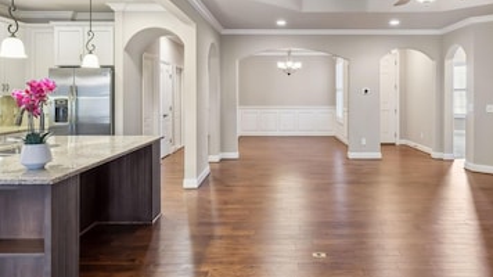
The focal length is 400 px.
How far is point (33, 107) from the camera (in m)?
2.398
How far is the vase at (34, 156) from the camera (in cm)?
239.6
